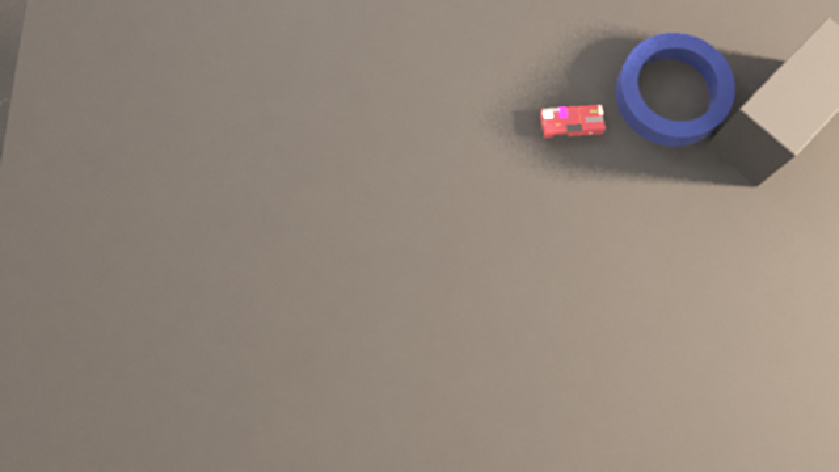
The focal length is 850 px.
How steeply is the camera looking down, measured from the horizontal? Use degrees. 75
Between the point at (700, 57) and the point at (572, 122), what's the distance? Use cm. 14
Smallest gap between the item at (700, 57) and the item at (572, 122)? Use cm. 2
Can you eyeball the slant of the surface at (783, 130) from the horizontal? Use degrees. 0
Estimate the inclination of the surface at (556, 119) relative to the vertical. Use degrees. 90
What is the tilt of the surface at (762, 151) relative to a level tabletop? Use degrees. 90
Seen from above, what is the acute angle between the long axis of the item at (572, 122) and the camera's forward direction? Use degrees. 86
